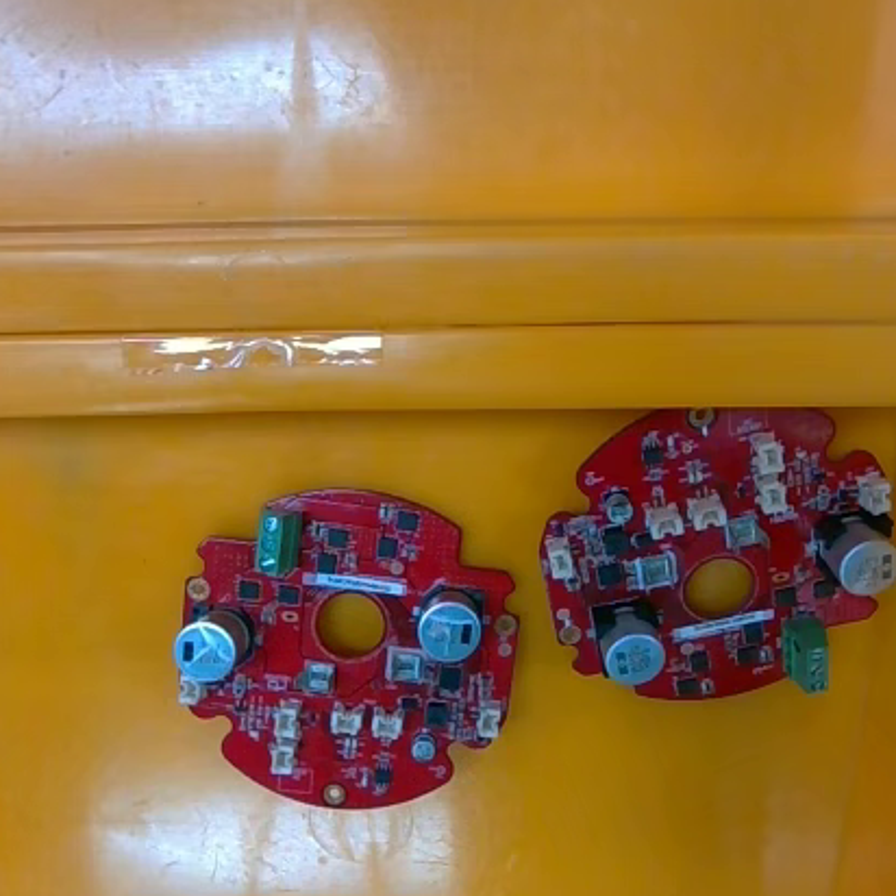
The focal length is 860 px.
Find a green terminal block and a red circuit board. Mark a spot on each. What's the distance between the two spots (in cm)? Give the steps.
Green terminal block: at (805, 651), depth ≈ 23.1 cm
Red circuit board: at (338, 540), depth ≈ 23.1 cm
Difference in the image plane ≈ 13.0 cm
Depth difference = 23.1 − 23.1 = 0.0 cm
Distance = √(difference in the image plane² + depth difference²) = √(13.0² + 0.0²) = 13.0 cm
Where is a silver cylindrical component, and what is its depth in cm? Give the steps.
Pixel: (446, 627)
Edge pixels: (450, 590), (450, 662)
Apparent size = 662 − 590 = 72 px
Physical size ≈ 1.9 cm
Distance from the camera = focal length × physical size ÷ apparent size = 860 × 1.9 ÷ 72 = 22.7 cm
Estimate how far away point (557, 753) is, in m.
0.258
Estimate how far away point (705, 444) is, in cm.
21.2
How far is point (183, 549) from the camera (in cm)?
23.5
